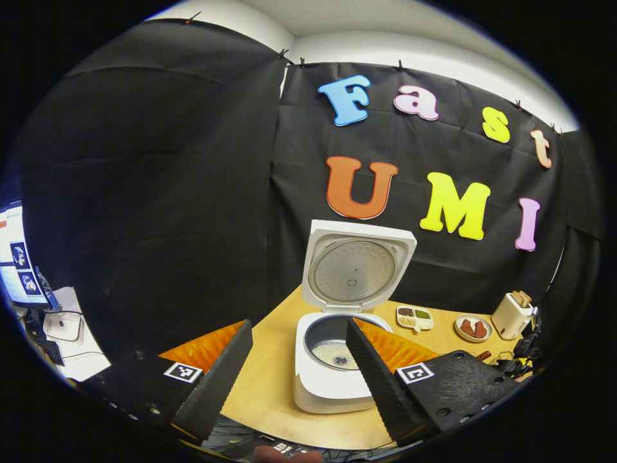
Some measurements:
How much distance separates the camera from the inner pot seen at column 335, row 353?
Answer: 394 millimeters
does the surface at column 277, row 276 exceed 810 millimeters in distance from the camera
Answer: yes
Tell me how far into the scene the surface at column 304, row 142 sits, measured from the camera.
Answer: 874 millimeters
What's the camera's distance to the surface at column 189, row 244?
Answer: 672 millimeters
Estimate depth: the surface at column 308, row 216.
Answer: 935 millimeters
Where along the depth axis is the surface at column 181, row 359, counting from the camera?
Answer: 73 millimeters
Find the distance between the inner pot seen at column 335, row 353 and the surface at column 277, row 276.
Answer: 675 millimeters
